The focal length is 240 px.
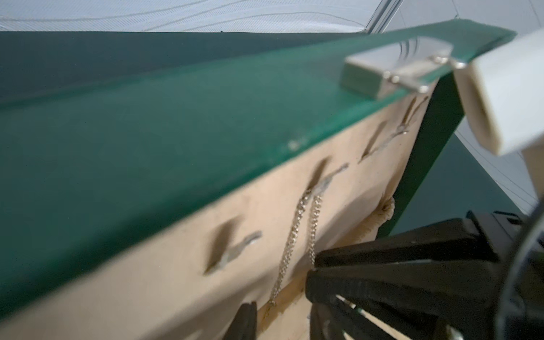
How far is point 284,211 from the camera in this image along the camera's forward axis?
0.080 meters

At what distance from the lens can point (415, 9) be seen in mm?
547

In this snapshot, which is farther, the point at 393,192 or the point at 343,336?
the point at 393,192

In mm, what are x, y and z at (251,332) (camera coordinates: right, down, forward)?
(-7, 53, 84)

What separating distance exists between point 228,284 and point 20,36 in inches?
13.63

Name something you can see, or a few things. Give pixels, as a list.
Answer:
- hook [322, 184]

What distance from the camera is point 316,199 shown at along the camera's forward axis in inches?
3.57

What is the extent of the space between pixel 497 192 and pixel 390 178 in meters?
0.466

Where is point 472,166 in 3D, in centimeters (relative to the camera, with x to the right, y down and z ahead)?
(39.9, -0.7, 46.1)

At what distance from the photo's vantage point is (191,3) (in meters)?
0.349

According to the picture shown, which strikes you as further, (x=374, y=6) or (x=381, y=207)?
(x=374, y=6)

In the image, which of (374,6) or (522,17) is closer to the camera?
(522,17)

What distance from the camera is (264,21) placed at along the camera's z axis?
17.13 inches

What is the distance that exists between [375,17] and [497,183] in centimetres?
45.0

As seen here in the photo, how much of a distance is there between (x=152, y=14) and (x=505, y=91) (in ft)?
1.257

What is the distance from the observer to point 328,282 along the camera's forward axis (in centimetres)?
11.6

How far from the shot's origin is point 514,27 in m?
0.424

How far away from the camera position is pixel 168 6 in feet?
1.103
